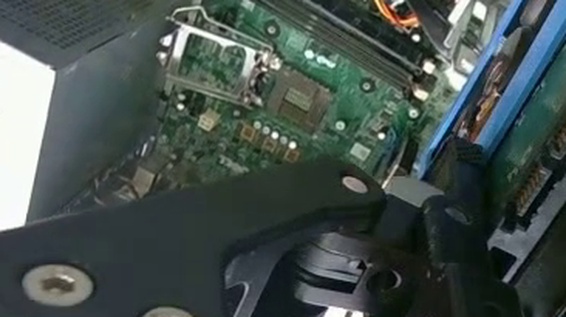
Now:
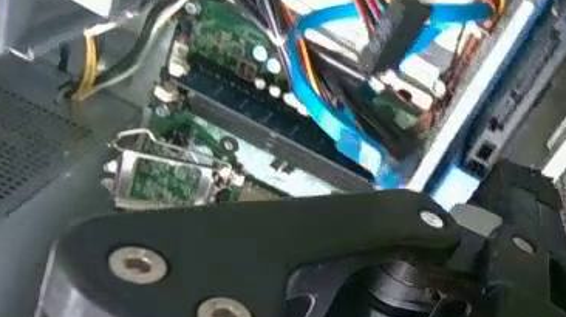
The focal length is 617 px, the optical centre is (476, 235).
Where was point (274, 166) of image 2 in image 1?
[312, 49]
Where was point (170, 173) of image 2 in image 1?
[215, 57]
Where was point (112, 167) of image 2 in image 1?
[167, 42]
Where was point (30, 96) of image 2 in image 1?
out of view
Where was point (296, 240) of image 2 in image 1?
on the gripper
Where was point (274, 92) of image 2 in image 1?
out of view
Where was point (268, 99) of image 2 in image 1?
out of view
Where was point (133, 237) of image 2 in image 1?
on the gripper
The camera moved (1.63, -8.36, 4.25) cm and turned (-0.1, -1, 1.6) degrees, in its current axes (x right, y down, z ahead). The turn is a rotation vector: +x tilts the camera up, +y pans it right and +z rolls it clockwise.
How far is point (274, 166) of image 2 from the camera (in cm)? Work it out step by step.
In image 1: (312, 49)
Lens distortion: small
With the camera's turn undone = (312, 49) rotated by (0.1, 1, -1.6) degrees = (318, 53)
Parallax in y = 53 - 166 = -113 px
Pixels from centre = 53 - 235 = -182 px
Depth = (focal length * move down - pixels from centre * move ahead) / parallax = (617 * (-8.36) - (-182) * 4.25) / (-113) = (-5158.12 - (-773.5)) / (-113) = -4384.62 / (-113) = 38.8 cm
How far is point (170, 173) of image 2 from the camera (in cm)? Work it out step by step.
In image 1: (215, 57)
Lens distortion: small
With the camera's turn undone = (215, 57) rotated by (0.1, 1, -1.6) degrees = (223, 64)
Parallax in y = 64 - 173 = -109 px
Pixels from centre = 64 - 235 = -171 px
Depth = (focal length * move down - pixels from centre * move ahead) / parallax = (617 * (-8.36) - (-171) * 4.25) / (-109) = (-5158.12 - (-726.75)) / (-109) = -4431.37 / (-109) = 40.7 cm
